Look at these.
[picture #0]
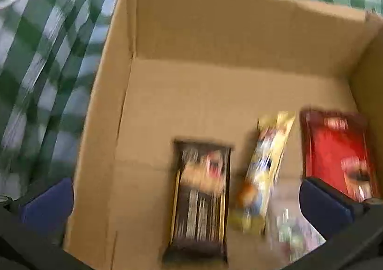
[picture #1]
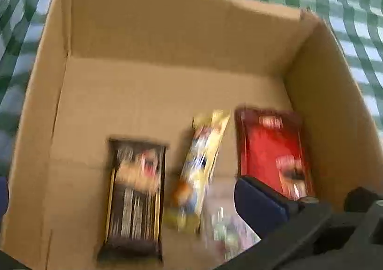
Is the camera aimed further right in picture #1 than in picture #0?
yes
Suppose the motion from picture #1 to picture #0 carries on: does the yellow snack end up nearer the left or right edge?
right
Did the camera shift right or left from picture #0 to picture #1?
right
